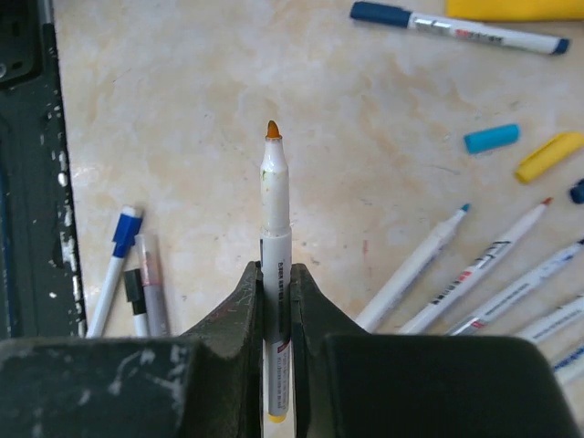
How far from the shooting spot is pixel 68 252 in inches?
11.32

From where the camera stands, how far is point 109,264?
0.885 feet

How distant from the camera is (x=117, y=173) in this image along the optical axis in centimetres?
28.8

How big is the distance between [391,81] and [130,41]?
8.63 inches

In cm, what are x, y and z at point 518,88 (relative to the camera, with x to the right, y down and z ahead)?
(14.9, -8.8, 23.3)

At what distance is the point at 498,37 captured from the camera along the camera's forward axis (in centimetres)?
23.1

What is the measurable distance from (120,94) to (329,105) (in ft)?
0.57

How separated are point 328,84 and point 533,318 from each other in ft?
0.67

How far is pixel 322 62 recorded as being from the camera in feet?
0.86

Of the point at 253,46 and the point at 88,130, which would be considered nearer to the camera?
the point at 253,46

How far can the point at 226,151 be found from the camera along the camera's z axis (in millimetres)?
270

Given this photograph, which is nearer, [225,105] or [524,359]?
[524,359]

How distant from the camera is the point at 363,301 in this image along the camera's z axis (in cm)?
23.9

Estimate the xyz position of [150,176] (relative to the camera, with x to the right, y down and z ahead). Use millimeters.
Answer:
(-112, -36, 281)

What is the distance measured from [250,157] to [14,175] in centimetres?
21.2

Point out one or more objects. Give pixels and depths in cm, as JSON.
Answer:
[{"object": "pen", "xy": [276, 205], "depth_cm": 12.6}]

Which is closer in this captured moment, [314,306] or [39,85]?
[314,306]

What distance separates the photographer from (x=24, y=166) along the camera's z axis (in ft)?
1.00
